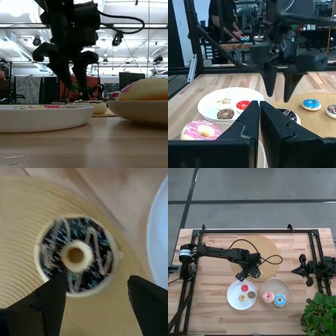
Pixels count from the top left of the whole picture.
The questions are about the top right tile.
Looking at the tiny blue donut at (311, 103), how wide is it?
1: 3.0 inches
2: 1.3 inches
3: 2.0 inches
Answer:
3
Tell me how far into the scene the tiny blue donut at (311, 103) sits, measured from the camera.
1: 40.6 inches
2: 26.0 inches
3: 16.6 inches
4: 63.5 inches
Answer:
3
